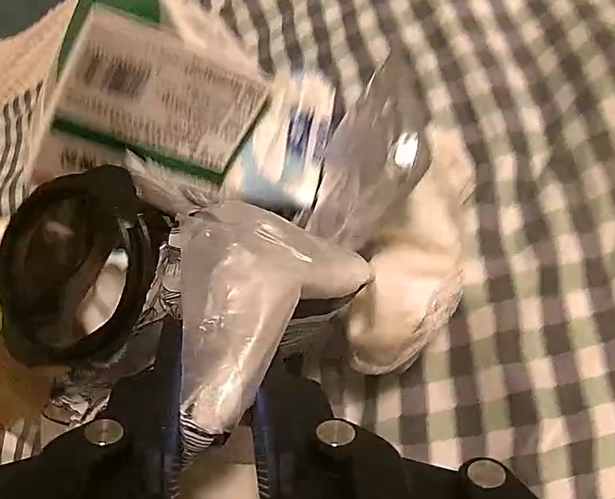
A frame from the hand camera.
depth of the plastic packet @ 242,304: 0.108 metres
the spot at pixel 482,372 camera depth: 0.150 metres
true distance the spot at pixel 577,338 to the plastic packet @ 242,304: 0.110 metres
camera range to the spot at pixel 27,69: 0.415 metres
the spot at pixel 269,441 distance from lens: 0.083 metres
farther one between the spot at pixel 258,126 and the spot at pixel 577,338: the spot at pixel 258,126
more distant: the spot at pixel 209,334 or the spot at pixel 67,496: the spot at pixel 209,334
